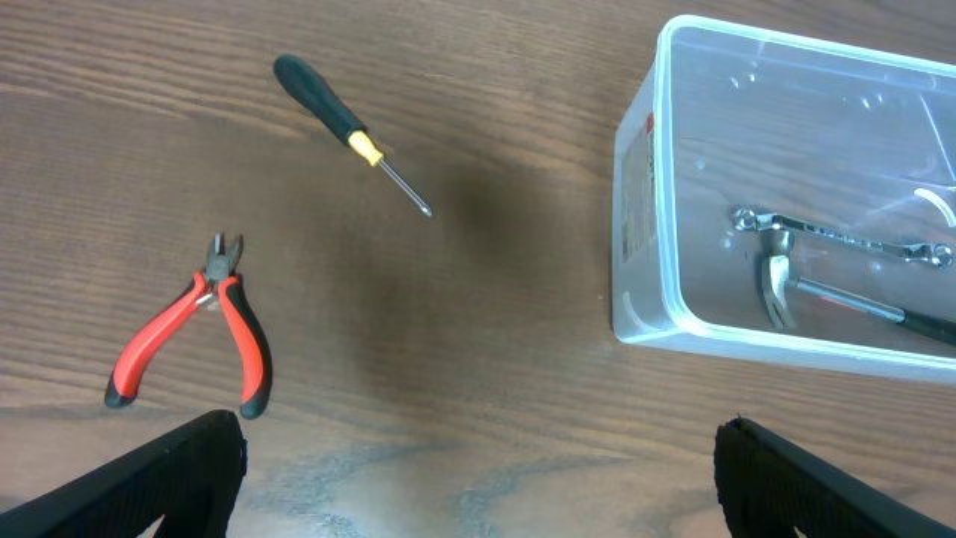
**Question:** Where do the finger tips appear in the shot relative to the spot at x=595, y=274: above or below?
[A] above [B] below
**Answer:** B

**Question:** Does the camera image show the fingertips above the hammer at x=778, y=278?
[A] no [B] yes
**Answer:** A

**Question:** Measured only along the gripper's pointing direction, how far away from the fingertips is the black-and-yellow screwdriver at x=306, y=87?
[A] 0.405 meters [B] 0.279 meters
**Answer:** B

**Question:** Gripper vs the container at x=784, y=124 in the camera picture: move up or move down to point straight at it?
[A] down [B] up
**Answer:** B

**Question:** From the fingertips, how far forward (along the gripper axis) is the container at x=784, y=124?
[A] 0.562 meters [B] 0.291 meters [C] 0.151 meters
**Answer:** B

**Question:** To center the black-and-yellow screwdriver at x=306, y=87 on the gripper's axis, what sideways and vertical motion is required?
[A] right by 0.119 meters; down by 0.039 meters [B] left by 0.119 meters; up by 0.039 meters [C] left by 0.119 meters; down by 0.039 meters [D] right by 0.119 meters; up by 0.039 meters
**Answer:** B

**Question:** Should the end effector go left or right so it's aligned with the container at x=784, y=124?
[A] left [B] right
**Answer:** B

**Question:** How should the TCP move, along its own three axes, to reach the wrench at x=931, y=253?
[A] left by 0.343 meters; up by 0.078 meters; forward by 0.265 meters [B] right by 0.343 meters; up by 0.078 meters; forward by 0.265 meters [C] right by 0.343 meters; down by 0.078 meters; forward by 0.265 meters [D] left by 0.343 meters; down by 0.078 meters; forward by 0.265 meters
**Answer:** C

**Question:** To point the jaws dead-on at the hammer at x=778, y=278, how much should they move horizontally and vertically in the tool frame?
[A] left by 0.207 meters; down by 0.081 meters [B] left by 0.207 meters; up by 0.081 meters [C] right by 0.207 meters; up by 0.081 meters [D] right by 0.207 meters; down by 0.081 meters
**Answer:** D

